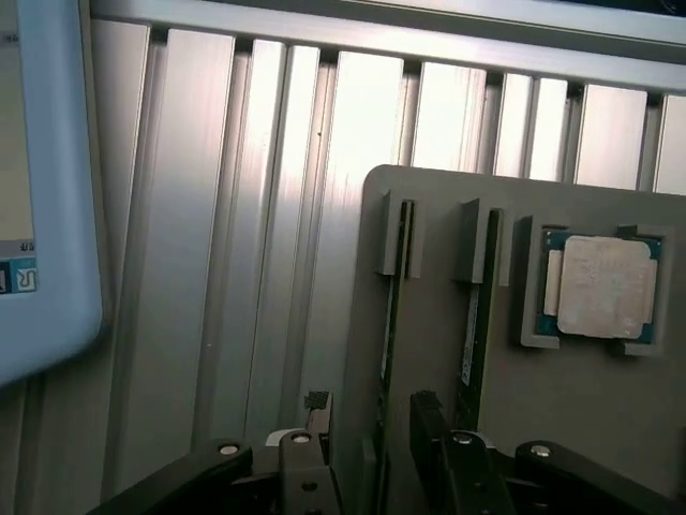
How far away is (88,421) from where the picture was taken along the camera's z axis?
198 millimetres

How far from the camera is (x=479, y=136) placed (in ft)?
0.664

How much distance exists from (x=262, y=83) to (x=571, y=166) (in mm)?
154

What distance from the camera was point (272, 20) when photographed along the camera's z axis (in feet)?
0.649

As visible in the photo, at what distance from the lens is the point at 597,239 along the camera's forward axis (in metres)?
0.181

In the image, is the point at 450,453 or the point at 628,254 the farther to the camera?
the point at 628,254

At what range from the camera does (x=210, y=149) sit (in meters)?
0.198

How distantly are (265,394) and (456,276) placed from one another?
0.105 metres

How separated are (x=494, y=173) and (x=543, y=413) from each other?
115 millimetres

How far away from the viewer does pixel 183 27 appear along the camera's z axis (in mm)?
197

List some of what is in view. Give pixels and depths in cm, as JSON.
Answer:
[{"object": "silver square processor", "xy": [600, 285], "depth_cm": 18.2}, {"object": "grey holder plate", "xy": [450, 214], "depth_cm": 19.3}, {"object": "ribbed aluminium table", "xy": [245, 214], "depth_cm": 19.9}]

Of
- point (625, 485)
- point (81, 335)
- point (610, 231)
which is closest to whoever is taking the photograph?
point (625, 485)

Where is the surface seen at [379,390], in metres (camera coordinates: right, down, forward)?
(0.017, 0.058, 0.193)

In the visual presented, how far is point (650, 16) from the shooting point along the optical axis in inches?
7.90

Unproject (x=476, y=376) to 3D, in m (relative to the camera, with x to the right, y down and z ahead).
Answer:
(0.058, 0.048, 0.180)

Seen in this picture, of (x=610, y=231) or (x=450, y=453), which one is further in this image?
(x=610, y=231)

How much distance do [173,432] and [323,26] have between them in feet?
0.674

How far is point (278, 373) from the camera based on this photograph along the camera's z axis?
0.654 feet
